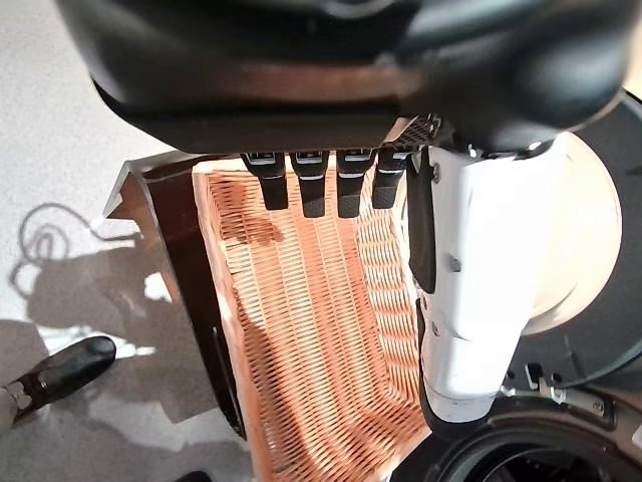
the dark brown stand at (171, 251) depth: 35.0 centimetres
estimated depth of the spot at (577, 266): 33.0 centimetres
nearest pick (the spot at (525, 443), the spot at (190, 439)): the spot at (525, 443)
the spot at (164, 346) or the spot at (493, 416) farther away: the spot at (164, 346)
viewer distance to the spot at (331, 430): 37.3 centimetres
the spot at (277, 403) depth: 34.1 centimetres
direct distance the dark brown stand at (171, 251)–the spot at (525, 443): 47.3 centimetres
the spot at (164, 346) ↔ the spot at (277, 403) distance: 35.7 centimetres
